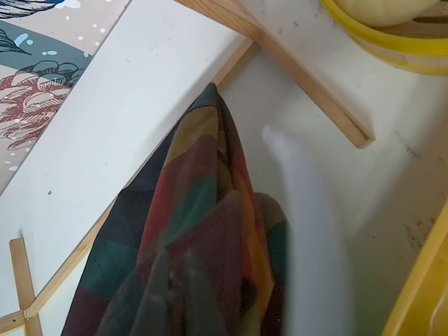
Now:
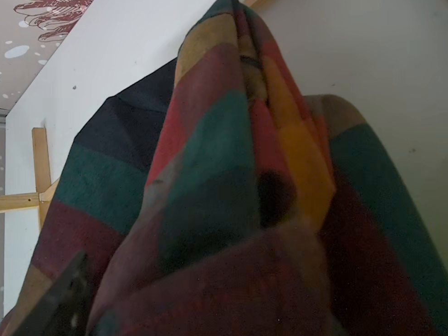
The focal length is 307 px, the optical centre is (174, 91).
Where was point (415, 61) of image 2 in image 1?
[311, 150]
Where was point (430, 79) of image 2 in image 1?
[323, 163]
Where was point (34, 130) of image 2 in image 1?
[12, 242]
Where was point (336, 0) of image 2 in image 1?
[253, 106]
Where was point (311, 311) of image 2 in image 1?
moved
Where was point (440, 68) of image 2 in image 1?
[327, 154]
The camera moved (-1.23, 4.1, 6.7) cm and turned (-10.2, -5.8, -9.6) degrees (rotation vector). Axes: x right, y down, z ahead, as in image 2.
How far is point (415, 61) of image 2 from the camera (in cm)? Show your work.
In image 1: (311, 150)
Lens distortion: small
Corrected for the turn = (311, 150) rotated by (10.2, 5.8, 9.6) degrees = (338, 121)
Parallax in x = 338 − 415 = -77 px
Pixels from centre = 338 − 174 = 164 px
Depth = (focal length × move right − pixels from centre × move ahead) / parallax = (307 × (-1.23) − 164 × 6.7) / (-77) = (-377.61 − 1098.8) / (-77) = -1476.41 / (-77) = 19.2 cm
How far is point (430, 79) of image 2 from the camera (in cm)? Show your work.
In image 1: (323, 163)
Lens distortion: small
Corrected for the turn = (323, 163) rotated by (10.2, 5.8, 9.6) degrees = (347, 136)
Parallax in x = 347 − 430 = -83 px
Pixels from centre = 347 − 174 = 173 px
Depth = (focal length × move right − pixels from centre × move ahead) / parallax = (307 × (-1.23) − 173 × 6.7) / (-83) = (-377.61 − 1159.1) / (-83) = -1536.71 / (-83) = 18.5 cm
